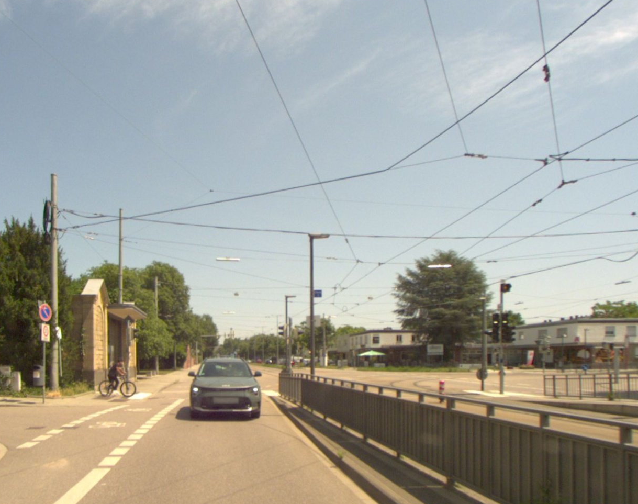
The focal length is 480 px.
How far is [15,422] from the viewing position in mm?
10309

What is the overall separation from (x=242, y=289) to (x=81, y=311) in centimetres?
3040

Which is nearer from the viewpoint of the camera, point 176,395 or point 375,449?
point 375,449

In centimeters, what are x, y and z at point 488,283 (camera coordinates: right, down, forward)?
(2386, 556, 7930)

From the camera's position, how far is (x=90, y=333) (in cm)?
1975

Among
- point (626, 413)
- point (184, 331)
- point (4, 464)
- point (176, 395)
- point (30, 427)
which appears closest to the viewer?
point (4, 464)

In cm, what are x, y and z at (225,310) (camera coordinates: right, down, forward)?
(-1361, 804, 6644)

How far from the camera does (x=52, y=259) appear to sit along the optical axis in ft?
58.0

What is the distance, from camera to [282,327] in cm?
2169

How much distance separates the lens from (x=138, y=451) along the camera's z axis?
756 cm

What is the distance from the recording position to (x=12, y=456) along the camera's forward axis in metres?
6.83

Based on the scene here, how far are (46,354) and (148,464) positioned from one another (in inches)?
489

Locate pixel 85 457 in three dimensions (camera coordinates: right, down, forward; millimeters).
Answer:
(-3949, 3365, 6938)

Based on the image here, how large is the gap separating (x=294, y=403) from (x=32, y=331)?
1037cm

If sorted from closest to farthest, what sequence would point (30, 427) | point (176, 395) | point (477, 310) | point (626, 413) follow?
point (30, 427), point (626, 413), point (176, 395), point (477, 310)

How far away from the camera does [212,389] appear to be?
11655mm

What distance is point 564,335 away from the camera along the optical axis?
254 feet

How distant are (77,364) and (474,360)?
6229 cm

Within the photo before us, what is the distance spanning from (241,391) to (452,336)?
230ft

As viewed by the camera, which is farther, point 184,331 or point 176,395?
point 184,331

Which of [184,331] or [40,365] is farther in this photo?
[184,331]

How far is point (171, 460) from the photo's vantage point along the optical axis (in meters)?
6.89

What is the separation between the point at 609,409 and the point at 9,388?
1969 cm
